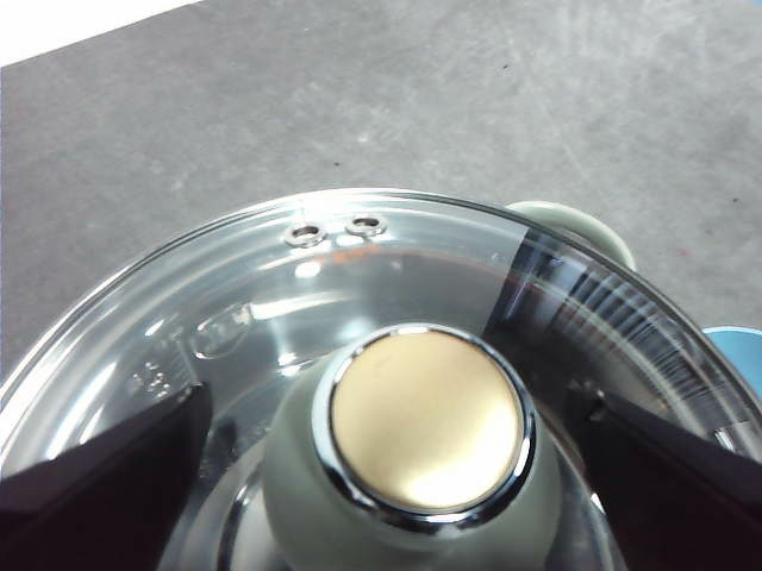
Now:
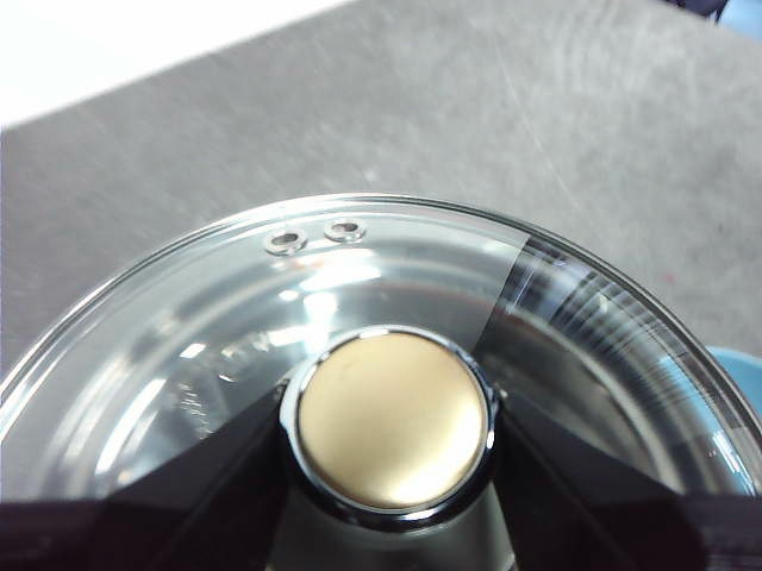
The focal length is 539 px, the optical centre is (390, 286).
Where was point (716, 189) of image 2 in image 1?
[729, 161]
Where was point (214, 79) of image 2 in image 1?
[195, 33]
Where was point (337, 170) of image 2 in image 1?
[328, 133]
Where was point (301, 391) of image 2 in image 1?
moved
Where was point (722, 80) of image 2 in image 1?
[733, 48]
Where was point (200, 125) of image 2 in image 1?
[179, 82]
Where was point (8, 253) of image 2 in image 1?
out of view
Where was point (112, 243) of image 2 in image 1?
[80, 206]
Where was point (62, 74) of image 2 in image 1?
[29, 24]
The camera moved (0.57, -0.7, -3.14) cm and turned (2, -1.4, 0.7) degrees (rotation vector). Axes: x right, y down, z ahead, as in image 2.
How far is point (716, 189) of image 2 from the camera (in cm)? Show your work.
In image 1: (729, 161)
Lens distortion: small
With the camera's turn undone = (729, 161) rotated by (-2, 1.4, -0.7) degrees = (744, 175)
Shift in x = 744 - 716 = 28 px
Pixels from centre = 744 - 390 = 354 px
Depth = (focal length * move right - pixels from centre * move ahead) / shift = (539 * 0.57 - 354 * (-3.14)) / 28 = (307.23 - (-1111.56)) / 28 = 1418.79 / 28 = 50.7 cm
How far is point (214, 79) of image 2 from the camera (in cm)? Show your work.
In image 1: (195, 33)
Lens distortion: small
With the camera's turn undone = (195, 33) rotated by (-2, 1.4, -0.7) degrees = (210, 60)
Shift in y = 60 - 79 = -19 px
Pixels from centre = 60 - 286 = -226 px
Depth = (focal length * move down - pixels from centre * move ahead) / shift = (539 * (-0.7) - (-226) * (-3.14)) / (-19) = (-377.3 - 709.64) / (-19) = -1086.94 / (-19) = 57.2 cm
